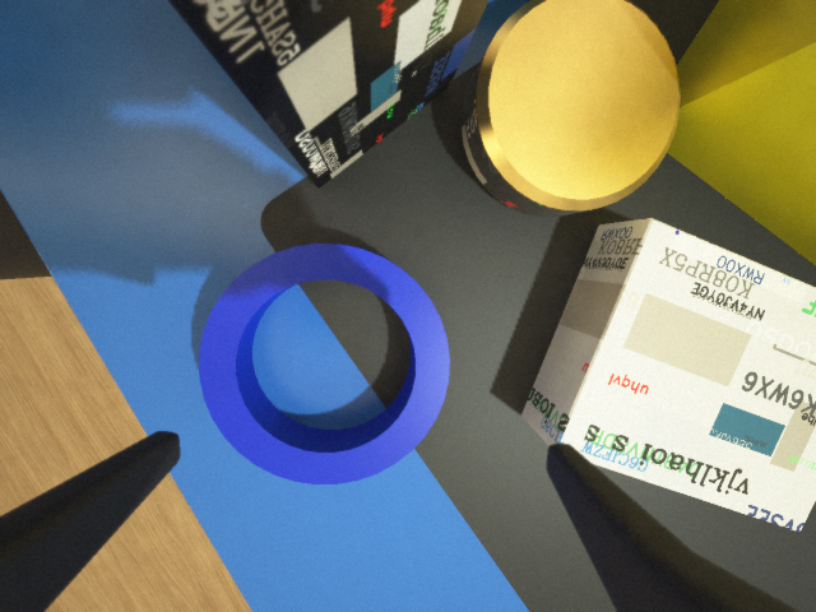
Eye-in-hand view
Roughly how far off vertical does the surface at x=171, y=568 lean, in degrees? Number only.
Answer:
90
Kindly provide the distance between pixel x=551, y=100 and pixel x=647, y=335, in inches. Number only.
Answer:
4.0
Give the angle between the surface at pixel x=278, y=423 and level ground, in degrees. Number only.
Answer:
90
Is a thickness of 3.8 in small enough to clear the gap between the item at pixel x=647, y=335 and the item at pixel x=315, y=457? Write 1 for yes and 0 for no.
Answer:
0
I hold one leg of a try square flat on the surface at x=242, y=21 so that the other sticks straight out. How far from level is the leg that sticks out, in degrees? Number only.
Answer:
0
